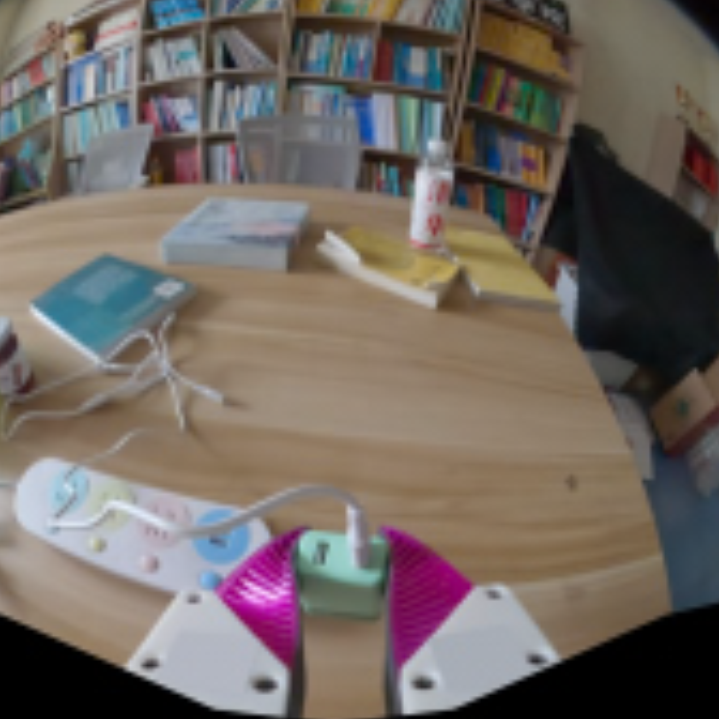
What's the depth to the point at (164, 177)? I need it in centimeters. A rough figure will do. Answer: 177 centimeters or so.
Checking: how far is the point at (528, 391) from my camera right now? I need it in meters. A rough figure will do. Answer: I'd say 0.43 meters.
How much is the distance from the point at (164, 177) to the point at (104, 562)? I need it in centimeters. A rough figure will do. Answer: About 220 centimeters, straight-line.
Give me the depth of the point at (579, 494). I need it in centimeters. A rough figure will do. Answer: Roughly 32 centimeters.
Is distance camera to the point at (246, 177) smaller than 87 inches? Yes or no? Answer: yes
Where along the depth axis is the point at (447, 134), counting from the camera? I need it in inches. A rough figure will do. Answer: It's about 63 inches away.
